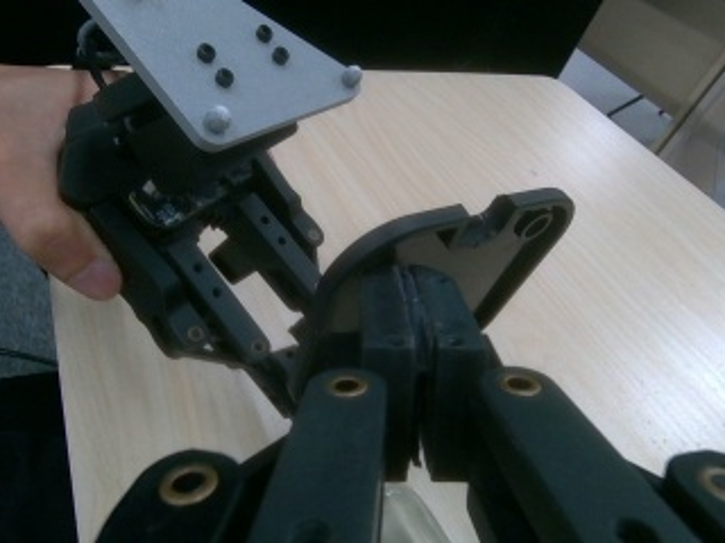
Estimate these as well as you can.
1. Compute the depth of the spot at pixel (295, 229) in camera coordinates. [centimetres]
around 19.7 centimetres
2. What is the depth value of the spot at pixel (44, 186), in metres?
around 0.143 metres
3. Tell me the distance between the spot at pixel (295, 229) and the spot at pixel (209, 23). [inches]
around 3.4 inches
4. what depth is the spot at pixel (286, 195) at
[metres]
around 0.196 metres
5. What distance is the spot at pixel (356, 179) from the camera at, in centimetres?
around 38.6 centimetres
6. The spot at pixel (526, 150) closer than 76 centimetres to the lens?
yes
